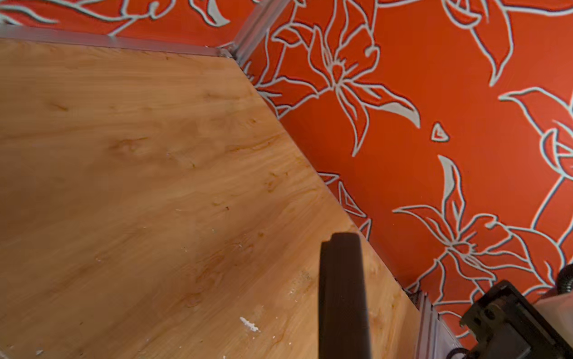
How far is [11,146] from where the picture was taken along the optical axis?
34.2cm

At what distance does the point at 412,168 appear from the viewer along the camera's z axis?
0.675m

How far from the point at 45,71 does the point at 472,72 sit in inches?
26.23

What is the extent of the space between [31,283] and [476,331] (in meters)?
0.371

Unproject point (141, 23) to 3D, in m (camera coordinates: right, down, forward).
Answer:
(-0.231, -0.235, 0.566)

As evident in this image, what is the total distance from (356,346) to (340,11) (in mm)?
718

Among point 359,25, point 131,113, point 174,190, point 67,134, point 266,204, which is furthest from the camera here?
point 359,25

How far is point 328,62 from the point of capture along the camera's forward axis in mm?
710

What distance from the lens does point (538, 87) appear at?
0.521 meters

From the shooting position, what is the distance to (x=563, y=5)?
0.480m

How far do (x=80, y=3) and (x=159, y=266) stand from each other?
35.5cm

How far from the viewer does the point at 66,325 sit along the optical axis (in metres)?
0.282

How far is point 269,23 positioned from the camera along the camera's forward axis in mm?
751

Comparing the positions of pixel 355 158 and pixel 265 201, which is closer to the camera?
pixel 265 201

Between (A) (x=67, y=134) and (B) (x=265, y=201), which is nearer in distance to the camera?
(A) (x=67, y=134)

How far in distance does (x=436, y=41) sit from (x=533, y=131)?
0.828ft

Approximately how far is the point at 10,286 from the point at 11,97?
0.191m

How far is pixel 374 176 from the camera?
72.4 centimetres

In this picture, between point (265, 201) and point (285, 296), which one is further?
point (265, 201)

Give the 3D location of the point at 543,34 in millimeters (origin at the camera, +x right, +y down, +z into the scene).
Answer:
(460, -242, 502)

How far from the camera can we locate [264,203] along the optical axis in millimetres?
533

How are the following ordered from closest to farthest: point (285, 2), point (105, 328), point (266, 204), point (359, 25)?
point (105, 328) → point (266, 204) → point (359, 25) → point (285, 2)

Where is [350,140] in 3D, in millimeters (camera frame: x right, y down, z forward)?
(160, -86, 731)
